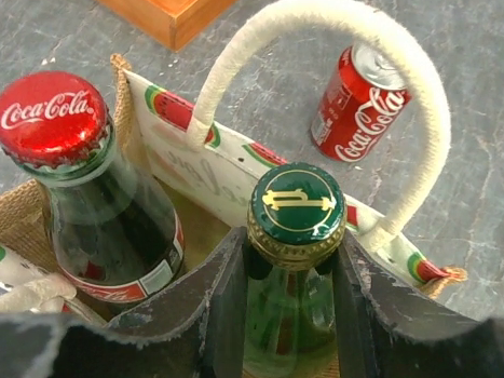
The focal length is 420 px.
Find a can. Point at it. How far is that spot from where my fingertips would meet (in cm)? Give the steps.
Where the fingertips would meet: pixel (291, 236), depth ≈ 14.9 cm
Can: pixel (364, 96), depth ≈ 31.4 cm
Forward = object depth - fingertip depth = 31.4 - 14.9 = 16.5 cm
Right of the fingertips ≈ 5.2 cm
Down from the fingertips ≈ -8.3 cm
Distance = sqrt(forward^2 + right^2 + down^2) = sqrt(16.5^2 + 5.2^2 + (-8.3)^2) = 19.2 cm
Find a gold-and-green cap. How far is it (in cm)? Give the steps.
Location: (297, 212)
Edges: (296, 163), (296, 269)
Apparent size = 269 - 163 = 106 px
Actual size ≈ 2.9 cm
Distance = focal length * actual size / apparent size = 420 * 2.9 / 106 = 11.5 cm
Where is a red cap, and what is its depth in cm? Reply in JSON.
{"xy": [50, 117], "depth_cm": 10.5}
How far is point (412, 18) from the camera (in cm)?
51.2
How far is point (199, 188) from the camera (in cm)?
30.7
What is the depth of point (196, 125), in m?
0.223
